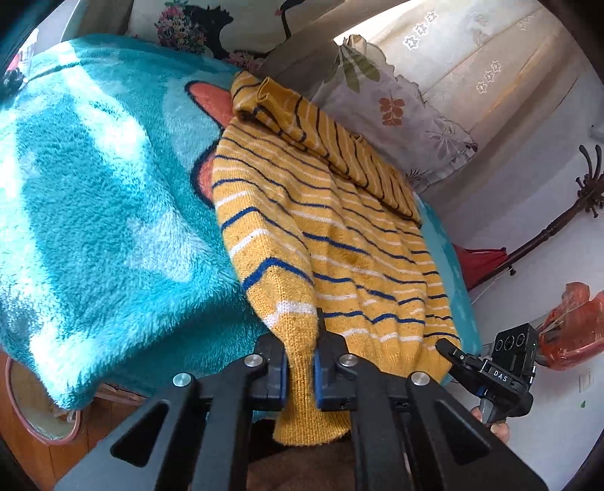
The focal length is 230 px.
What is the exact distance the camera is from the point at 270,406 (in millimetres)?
65

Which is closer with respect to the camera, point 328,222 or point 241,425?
point 241,425

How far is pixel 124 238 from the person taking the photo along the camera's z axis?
0.112 metres

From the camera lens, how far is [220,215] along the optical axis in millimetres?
143

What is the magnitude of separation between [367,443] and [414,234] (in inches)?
16.27

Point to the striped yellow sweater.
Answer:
(321, 234)

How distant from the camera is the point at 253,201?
0.483 ft

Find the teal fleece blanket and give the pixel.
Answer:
(94, 226)

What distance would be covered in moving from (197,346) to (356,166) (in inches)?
13.39

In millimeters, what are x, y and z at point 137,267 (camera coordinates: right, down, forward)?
(-95, 8, 111)

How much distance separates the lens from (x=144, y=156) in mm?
142

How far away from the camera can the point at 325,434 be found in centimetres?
7.2

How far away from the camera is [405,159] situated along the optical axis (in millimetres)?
550

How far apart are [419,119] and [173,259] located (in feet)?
1.935

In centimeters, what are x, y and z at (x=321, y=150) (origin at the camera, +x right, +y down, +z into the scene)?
(2.9, -14.3, 30.0)

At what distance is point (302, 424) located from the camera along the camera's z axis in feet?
0.245

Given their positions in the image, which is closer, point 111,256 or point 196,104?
point 111,256

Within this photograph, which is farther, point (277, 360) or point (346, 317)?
point (346, 317)

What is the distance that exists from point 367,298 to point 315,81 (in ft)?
1.584
